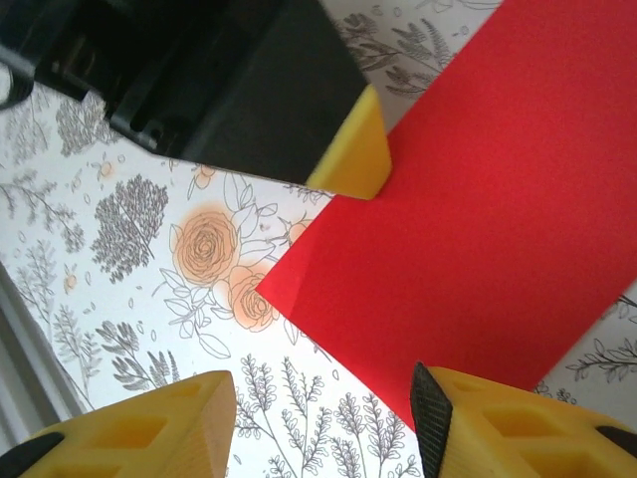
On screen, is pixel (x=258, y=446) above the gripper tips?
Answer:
No
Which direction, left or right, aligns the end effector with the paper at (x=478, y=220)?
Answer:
Right
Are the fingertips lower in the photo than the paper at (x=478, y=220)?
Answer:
Yes
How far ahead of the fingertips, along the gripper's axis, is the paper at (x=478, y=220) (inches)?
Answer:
2.6 in
